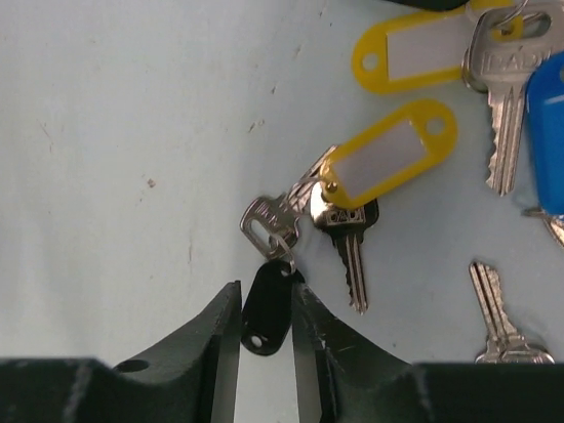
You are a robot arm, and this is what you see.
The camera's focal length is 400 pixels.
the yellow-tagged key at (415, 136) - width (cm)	2.2
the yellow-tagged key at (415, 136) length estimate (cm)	4.9
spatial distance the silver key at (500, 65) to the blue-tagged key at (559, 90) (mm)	17
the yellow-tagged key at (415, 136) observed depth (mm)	131
